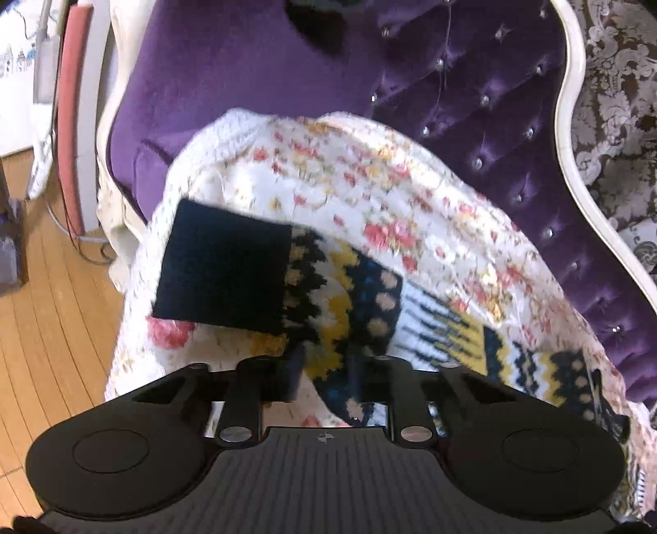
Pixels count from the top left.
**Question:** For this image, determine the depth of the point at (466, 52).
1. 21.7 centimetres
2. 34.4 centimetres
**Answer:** 2

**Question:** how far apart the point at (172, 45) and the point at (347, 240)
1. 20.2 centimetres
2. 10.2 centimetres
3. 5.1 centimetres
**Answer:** 1

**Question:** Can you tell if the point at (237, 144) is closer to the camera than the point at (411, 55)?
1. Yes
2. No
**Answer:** 1

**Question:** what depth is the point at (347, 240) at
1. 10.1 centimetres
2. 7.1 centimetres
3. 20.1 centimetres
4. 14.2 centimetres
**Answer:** 3

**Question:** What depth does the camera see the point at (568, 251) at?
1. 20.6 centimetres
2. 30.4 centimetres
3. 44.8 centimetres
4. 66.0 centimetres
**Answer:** 3

